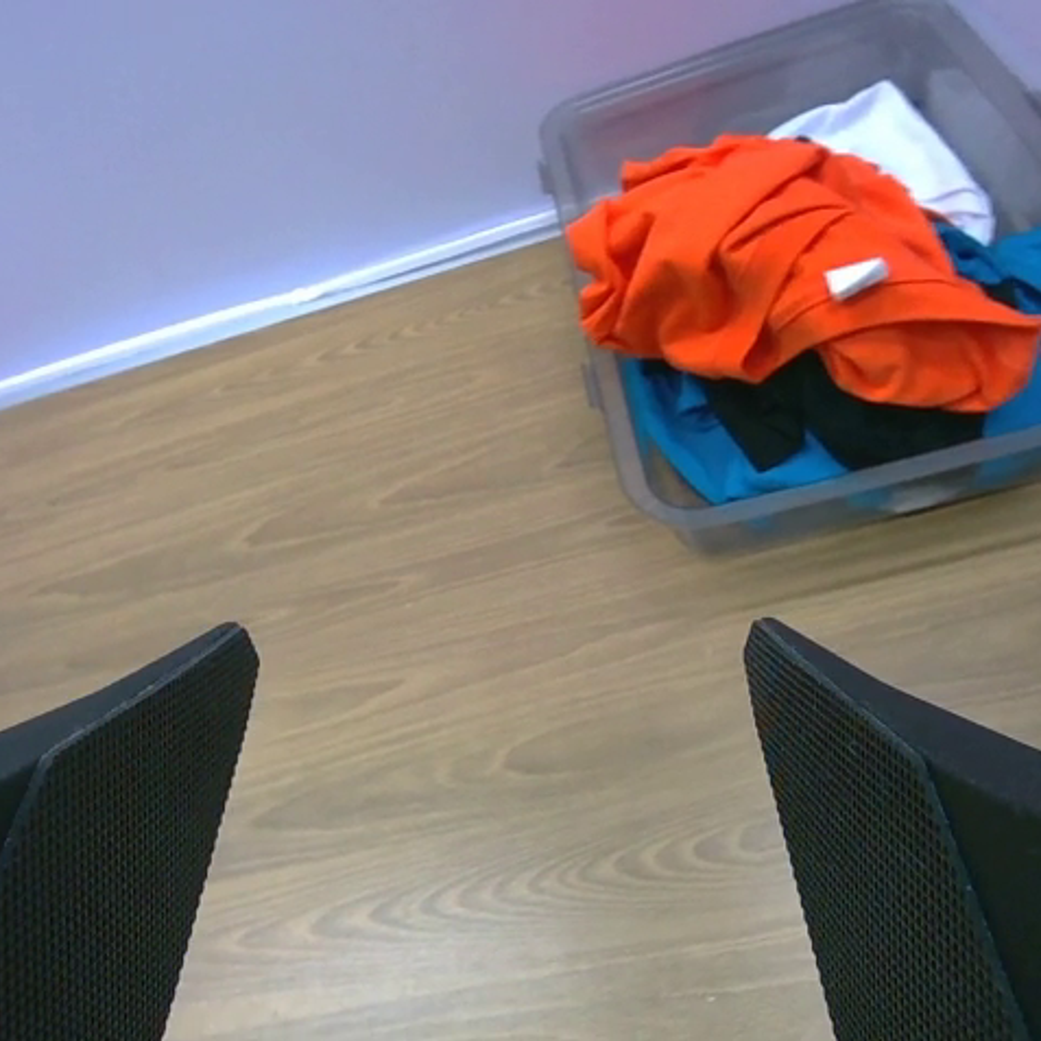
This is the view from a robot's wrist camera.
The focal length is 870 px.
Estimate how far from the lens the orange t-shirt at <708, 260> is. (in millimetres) 443 mm
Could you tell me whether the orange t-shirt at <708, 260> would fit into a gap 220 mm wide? yes
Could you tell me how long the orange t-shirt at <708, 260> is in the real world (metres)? 0.222 m
